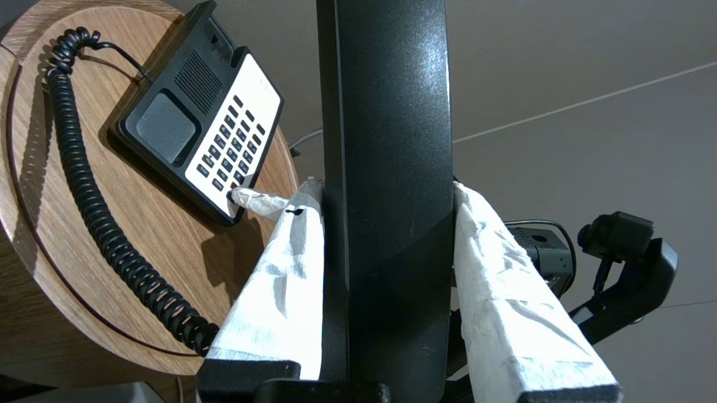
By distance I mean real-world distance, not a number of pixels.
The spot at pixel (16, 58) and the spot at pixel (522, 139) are 98.4 centimetres apart.
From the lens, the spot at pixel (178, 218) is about 40.0 centimetres away.
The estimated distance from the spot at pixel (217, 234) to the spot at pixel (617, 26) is 80.4 centimetres.
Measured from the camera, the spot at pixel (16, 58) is 29.1 centimetres away.
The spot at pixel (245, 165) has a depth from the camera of 46.0 centimetres.
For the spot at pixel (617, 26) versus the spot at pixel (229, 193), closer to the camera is the spot at pixel (229, 193).
